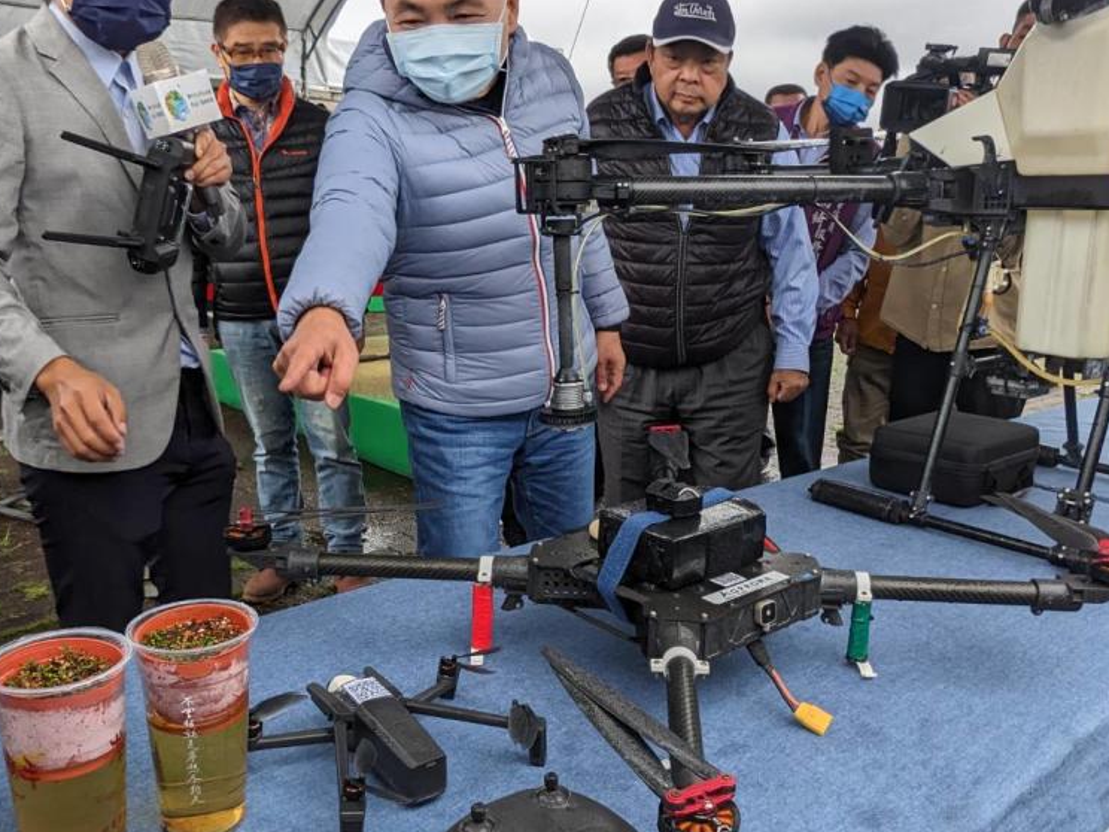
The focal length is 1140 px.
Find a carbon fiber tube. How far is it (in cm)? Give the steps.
Pixel: (771, 190)
Opposite edges: (616, 190), (920, 187)
Size in pixels = sqrt((920 - 616)^2 + (190 - 187)^2) = 304 px
Actual size ≈ 33.3 cm
Depth = focal length * actual size / size in pixels = 1140 * 33.3 / 304 = 124.9 cm
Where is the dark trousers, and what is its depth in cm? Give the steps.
Pixel: (139, 521)
Opposite edges: (58, 598), (225, 440)
Size in pixels = sqrt((225 - 58)^2 + (598 - 440)^2) = 230 px
Actual size ≈ 28.0 cm
Depth = focal length * actual size / size in pixels = 1140 * 28.0 / 230 = 138.8 cm
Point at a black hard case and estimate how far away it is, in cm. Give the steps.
Pixel: (959, 457)
Opposite edges: (872, 457), (1036, 455)
Size in pixels = sqrt((1036 - 872)^2 + (457 - 455)^2) = 164 px
Actual size ≈ 24.6 cm
Depth = focal length * actual size / size in pixels = 1140 * 24.6 / 164 = 171.0 cm
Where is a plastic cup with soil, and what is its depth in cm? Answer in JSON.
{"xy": [64, 752], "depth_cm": 78.9}
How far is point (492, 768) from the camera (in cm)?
98.9
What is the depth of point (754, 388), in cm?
214.4
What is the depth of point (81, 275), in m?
1.327
